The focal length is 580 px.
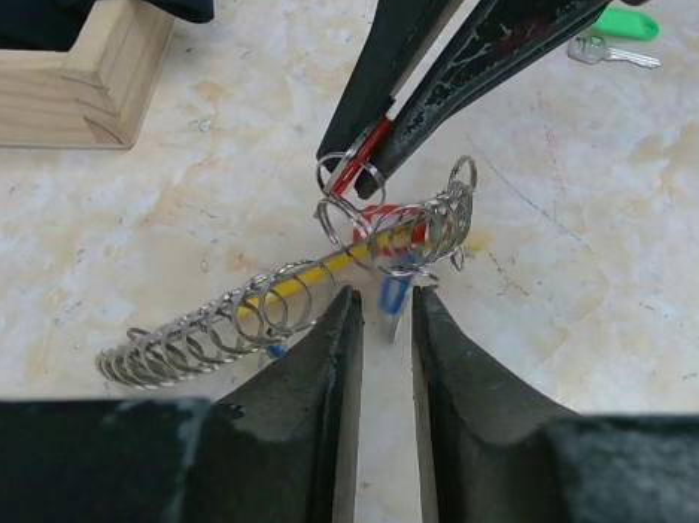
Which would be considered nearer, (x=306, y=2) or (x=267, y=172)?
(x=267, y=172)

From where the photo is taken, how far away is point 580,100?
309mm

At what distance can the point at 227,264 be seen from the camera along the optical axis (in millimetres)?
264

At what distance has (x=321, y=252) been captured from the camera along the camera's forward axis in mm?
266

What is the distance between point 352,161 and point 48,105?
8.25 inches

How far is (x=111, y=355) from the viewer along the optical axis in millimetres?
238

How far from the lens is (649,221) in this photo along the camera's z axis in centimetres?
26.7

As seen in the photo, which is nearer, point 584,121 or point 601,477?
point 601,477

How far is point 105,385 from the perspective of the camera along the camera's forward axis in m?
0.24

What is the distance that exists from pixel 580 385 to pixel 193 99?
0.792 feet

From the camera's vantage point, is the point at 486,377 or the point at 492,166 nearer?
the point at 486,377

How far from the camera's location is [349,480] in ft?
0.37

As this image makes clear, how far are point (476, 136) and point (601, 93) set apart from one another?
0.08 meters

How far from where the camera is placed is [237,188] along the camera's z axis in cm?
28.6

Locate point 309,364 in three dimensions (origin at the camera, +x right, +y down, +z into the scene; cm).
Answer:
(-0.6, 1.6, 9.6)

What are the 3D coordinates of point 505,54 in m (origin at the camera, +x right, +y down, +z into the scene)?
(0.028, -0.037, 0.100)

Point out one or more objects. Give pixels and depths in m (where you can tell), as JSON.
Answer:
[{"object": "keyring", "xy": [279, 300]}, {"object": "small blue plastic tag", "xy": [389, 291]}, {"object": "bright green-headed key", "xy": [619, 24], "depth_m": 0.332}]

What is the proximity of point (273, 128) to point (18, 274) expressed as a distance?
0.14 meters
